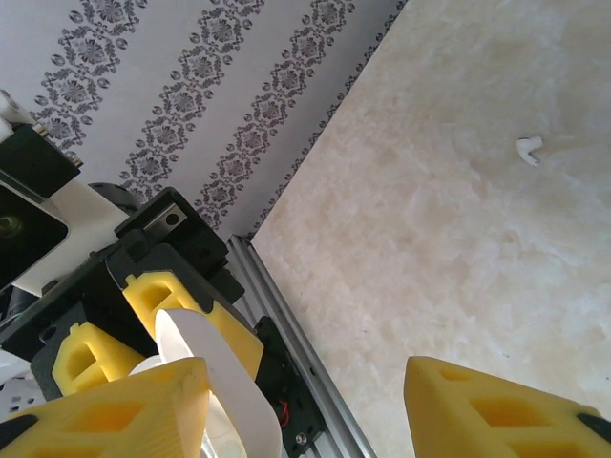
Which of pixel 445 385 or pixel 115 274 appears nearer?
pixel 445 385

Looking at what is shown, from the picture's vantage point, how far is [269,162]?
0.70 metres

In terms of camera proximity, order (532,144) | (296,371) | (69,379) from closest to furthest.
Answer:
(69,379), (532,144), (296,371)

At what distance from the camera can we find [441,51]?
0.50m

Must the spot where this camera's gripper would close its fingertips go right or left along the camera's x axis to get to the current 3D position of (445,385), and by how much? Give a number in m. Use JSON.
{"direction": "right", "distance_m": 0.027}

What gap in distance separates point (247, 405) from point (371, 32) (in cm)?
69.5

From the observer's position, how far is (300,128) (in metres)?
0.69

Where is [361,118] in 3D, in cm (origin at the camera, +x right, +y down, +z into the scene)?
(8.5, -17.6, 57.6)

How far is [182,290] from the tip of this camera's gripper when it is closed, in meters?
0.07

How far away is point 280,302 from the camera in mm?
590

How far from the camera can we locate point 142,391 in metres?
0.07

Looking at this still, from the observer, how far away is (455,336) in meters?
0.37

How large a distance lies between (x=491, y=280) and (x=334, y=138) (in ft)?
1.12

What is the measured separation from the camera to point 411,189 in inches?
18.38

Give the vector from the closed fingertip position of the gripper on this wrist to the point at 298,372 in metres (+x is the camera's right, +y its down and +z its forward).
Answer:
(-0.011, 0.157, 0.423)

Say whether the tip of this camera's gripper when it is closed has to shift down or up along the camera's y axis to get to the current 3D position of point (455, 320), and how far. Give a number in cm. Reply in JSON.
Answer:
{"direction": "down", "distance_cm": 5.3}

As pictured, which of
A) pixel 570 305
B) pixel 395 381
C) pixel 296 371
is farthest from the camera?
pixel 296 371

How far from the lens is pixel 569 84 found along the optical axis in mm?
364

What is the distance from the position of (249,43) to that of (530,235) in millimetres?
477

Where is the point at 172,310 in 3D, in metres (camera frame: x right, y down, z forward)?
(-0.039, 0.023, 0.110)

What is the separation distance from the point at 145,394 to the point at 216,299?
67 mm

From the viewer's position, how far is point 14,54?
466 millimetres

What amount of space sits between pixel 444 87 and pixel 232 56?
0.32 meters

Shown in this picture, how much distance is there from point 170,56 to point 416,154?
37.7cm

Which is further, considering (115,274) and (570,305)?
(570,305)

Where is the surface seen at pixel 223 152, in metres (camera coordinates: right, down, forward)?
(-0.143, -0.141, 0.655)

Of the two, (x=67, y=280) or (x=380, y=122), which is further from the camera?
(x=380, y=122)
